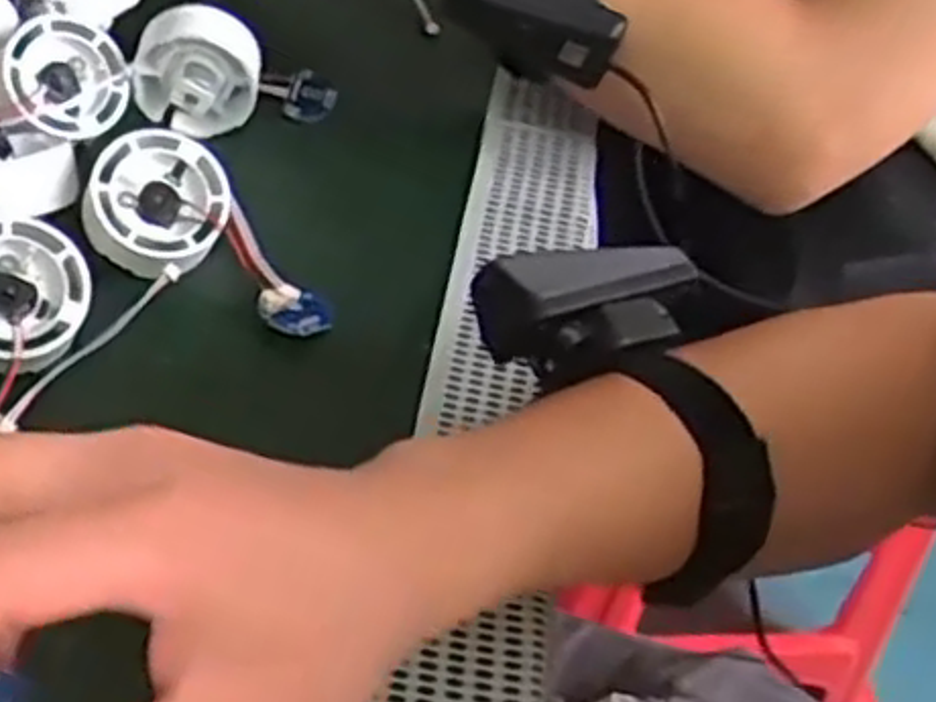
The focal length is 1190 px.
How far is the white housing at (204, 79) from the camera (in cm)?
52.8
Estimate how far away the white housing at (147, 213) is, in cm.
47.1
